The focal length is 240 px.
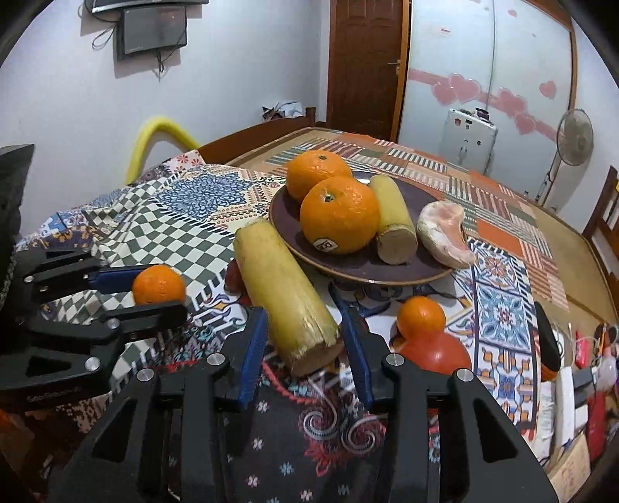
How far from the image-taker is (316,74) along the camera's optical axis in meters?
2.127

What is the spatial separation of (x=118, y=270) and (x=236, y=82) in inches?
70.27

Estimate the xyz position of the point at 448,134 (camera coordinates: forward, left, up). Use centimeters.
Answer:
(125.0, -99.7, 83.8)

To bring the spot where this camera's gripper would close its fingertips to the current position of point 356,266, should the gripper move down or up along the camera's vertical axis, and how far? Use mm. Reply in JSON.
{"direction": "up", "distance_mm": 29}

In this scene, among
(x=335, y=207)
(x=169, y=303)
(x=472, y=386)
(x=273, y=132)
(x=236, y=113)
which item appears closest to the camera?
(x=472, y=386)

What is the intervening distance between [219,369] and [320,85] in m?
3.021

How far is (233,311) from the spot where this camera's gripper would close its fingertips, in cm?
6.0

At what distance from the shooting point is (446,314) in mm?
160

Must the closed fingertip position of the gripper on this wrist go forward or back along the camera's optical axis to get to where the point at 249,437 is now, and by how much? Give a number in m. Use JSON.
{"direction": "back", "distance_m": 0.031}

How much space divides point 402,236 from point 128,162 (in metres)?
1.343

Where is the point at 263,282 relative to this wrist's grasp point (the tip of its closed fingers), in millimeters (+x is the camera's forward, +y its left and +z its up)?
(8, 24, 22)

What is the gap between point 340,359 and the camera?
0.137m

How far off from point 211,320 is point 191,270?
6.0 cm

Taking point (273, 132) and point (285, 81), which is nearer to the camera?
point (273, 132)

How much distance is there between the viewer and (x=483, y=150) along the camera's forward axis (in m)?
1.133

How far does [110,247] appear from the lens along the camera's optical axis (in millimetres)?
210

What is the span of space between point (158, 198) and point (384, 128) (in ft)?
8.581

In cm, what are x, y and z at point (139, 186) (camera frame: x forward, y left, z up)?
(33.9, 28.8, 12.5)

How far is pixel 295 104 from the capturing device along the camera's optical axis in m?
1.712

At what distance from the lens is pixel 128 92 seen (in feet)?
2.421

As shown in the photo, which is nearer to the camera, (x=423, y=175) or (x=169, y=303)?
(x=169, y=303)

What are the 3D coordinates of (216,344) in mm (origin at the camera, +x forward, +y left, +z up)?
(141, 56, -57)

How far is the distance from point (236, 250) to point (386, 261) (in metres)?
0.115

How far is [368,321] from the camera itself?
0.158 m

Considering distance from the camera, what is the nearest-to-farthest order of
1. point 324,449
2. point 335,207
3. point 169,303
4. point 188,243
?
point 324,449, point 169,303, point 335,207, point 188,243

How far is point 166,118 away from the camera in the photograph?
1027mm

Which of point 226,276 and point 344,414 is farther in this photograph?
point 226,276
